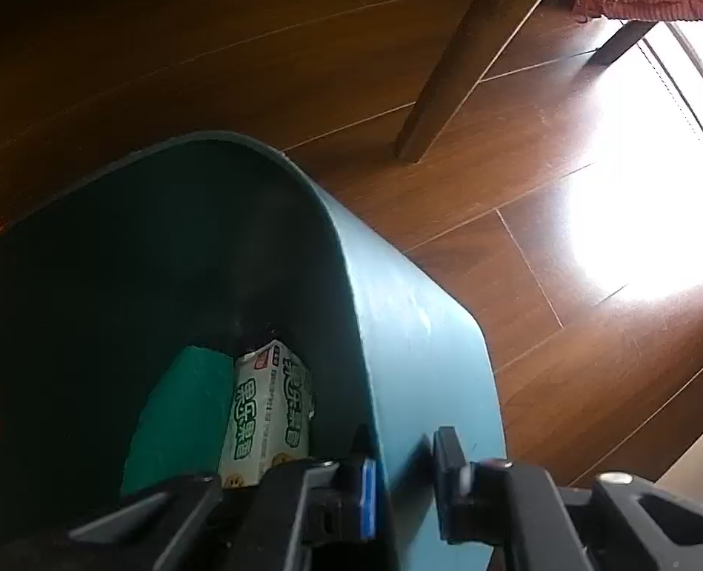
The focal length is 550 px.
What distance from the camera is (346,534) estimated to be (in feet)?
0.283

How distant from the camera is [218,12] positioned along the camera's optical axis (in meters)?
0.531

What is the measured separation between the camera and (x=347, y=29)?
0.557 metres

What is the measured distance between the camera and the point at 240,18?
53.5 cm

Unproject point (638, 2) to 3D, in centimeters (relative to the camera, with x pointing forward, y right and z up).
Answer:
(16.9, 10.8, 11.2)

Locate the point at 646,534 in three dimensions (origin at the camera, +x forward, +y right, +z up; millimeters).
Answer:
(63, 42, -36)

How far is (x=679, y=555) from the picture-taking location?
5.7 centimetres

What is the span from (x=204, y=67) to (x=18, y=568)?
0.537 m

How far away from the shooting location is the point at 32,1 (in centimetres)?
49.1

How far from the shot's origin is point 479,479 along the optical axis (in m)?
0.095

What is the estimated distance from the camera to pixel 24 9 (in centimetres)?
48.8

